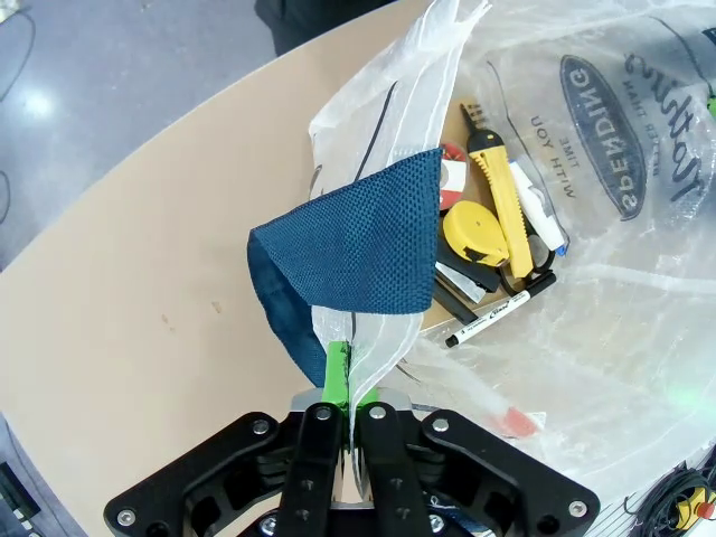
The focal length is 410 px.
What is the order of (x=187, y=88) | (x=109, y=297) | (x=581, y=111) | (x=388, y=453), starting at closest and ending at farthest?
(x=388, y=453), (x=581, y=111), (x=109, y=297), (x=187, y=88)

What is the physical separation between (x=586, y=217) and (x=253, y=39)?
1381 millimetres

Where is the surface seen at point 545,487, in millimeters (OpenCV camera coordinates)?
(43, 49, 77)

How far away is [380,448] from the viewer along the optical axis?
9.7 cm

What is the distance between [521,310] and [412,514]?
331mm

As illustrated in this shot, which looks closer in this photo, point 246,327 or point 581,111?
point 581,111

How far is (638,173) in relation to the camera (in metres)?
0.250

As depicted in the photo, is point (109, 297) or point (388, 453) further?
point (109, 297)

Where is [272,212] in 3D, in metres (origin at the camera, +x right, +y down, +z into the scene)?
(-0.084, -0.061, 0.391)

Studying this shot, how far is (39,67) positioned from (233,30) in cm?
92.9

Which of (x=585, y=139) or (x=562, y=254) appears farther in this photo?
(x=562, y=254)

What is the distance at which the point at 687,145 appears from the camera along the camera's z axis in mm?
199

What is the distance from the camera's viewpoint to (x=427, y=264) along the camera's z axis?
0.345 feet

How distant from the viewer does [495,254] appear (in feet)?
1.158

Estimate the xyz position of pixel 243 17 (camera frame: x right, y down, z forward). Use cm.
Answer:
(-43.0, -96.6, 127.3)

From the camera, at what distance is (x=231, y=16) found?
1.270 meters

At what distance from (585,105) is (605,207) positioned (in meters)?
0.087

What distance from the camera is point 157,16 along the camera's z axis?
1.248 metres

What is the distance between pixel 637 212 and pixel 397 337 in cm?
25.9

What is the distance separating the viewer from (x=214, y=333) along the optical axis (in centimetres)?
39.2

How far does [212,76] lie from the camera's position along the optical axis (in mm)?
1272

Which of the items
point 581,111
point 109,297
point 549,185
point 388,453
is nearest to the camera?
point 388,453

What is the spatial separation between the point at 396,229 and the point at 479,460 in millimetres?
64
